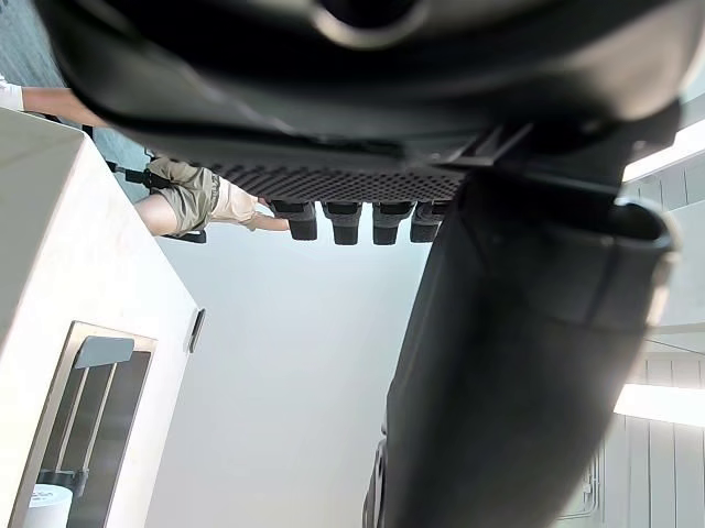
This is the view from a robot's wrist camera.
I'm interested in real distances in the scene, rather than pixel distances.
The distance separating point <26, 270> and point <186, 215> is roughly 1.430 m.
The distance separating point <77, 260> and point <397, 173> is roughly 0.342 m.
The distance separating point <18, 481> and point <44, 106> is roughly 1.265 m.
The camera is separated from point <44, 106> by 1.003 m.
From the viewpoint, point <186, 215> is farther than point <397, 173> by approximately 1.426 m.
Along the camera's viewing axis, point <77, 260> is 0.287 m out.
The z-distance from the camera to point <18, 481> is 0.259 m.
